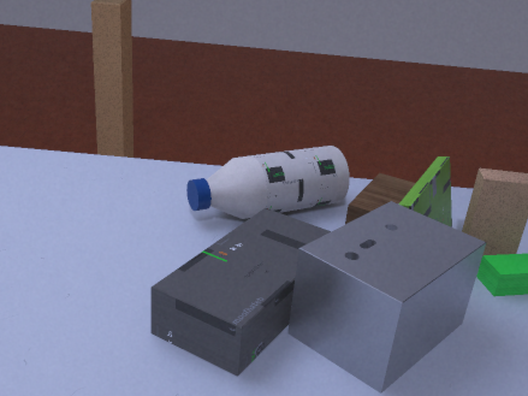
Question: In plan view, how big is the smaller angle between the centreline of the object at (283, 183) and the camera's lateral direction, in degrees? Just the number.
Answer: 28

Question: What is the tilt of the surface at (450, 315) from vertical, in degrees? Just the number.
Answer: 0

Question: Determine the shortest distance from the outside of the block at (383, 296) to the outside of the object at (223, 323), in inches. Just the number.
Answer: 0.2

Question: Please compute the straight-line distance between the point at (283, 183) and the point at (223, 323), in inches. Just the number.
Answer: 8.8

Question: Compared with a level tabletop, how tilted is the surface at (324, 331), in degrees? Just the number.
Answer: 90

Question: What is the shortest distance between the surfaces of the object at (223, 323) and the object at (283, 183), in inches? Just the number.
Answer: 1.4

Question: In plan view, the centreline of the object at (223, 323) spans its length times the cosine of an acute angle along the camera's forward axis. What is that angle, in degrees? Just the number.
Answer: 29

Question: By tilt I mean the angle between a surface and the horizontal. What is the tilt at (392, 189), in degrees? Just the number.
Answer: 0

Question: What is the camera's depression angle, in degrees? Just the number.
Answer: 27

